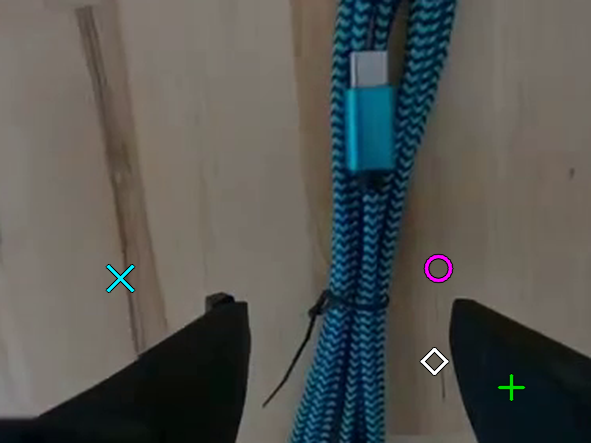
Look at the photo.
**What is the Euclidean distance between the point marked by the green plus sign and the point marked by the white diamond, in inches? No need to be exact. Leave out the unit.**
3

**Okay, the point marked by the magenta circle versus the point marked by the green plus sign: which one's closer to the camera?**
point marked by the green plus sign

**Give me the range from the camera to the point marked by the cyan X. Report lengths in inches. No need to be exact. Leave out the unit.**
6

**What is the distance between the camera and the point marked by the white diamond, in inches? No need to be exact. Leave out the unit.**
6

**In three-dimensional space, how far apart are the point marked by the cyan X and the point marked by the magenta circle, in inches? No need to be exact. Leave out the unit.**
4

